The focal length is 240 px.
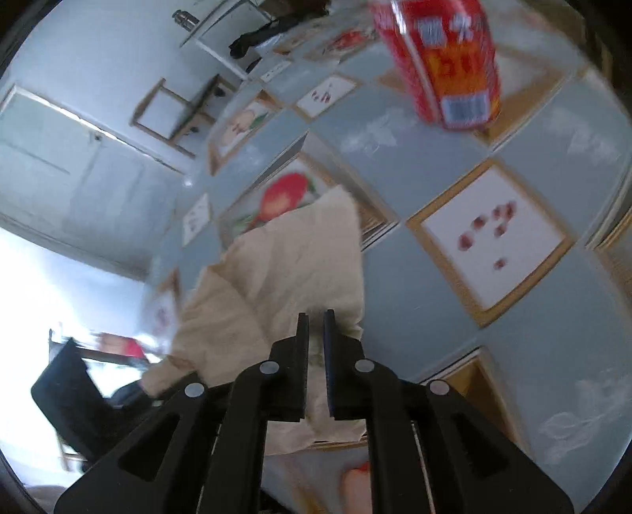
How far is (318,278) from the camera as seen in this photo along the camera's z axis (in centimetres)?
13.8

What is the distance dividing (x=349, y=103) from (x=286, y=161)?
0.079 metres

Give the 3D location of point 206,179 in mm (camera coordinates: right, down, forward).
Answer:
(-144, -110, 295)

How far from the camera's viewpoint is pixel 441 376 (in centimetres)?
9.0

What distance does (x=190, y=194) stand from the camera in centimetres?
31.4

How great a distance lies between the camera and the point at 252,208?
209mm

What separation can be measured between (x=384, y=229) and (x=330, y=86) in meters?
0.186

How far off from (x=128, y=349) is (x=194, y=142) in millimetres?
1452

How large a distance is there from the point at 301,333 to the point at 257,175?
17.2cm

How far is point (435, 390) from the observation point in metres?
0.060

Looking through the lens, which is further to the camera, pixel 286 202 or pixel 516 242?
pixel 286 202

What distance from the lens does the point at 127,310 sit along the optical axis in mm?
1263

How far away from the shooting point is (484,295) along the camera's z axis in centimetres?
8.9

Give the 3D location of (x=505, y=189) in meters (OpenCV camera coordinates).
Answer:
(0.100, -0.037, 0.093)

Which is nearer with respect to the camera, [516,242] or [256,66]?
[516,242]

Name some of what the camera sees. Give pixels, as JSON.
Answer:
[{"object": "can", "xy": [442, 59]}, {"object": "napkin", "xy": [292, 273]}]

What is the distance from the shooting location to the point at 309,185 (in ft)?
0.575

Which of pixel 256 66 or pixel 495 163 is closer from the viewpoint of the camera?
pixel 495 163
